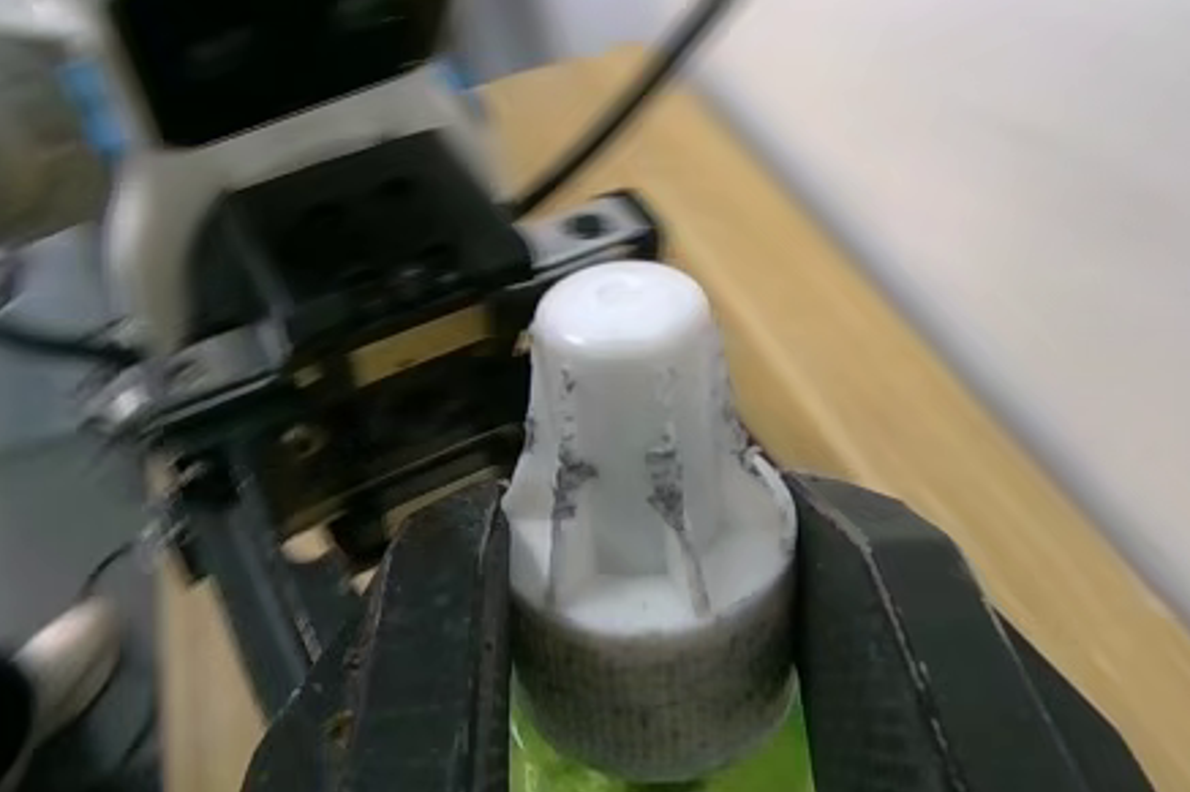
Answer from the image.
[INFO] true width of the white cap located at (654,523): 2 cm
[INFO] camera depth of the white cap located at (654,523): 8 cm
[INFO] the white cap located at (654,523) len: 4 cm
